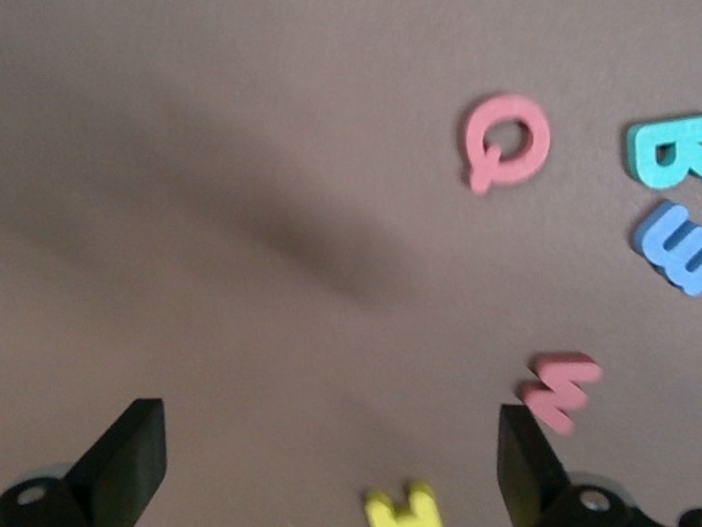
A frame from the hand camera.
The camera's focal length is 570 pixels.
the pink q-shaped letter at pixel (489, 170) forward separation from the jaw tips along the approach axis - 2.3 in
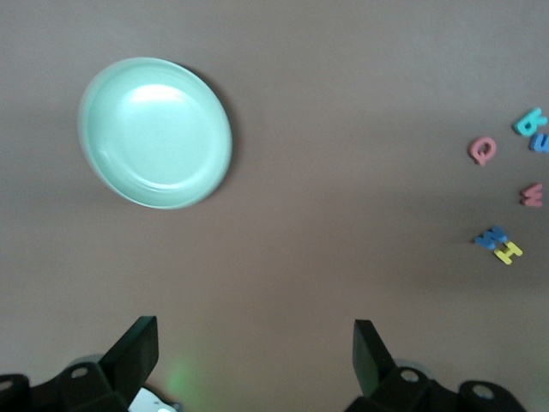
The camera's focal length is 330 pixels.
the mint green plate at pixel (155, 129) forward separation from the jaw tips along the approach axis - 12.3 in
